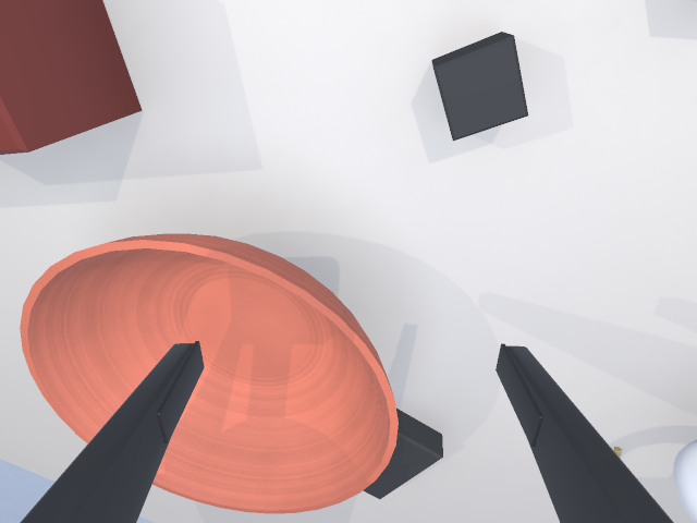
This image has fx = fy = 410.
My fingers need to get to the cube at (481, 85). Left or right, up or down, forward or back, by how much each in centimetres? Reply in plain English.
3.7cm to the right, 5.4cm up and 5.0cm forward to reach the cube at (481, 85).
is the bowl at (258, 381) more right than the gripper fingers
no
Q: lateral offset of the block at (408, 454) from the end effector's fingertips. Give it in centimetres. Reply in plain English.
It comes to 3.1cm to the right.
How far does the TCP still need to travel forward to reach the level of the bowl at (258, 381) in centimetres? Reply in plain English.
Around 9.4cm to go.
